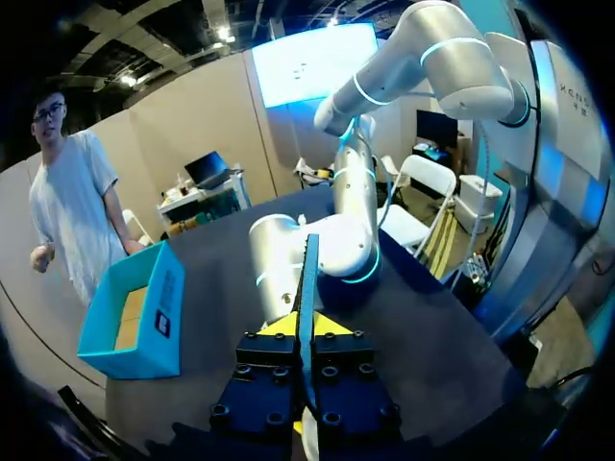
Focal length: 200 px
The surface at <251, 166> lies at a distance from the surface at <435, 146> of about 2.14 meters.
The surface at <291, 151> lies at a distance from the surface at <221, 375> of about 2.02 meters.
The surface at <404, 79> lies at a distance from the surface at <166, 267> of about 0.71 meters.
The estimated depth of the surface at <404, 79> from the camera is 0.24 meters.
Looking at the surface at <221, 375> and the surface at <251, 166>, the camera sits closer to the surface at <221, 375>.
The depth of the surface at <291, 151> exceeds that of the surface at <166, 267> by 1.50 meters.
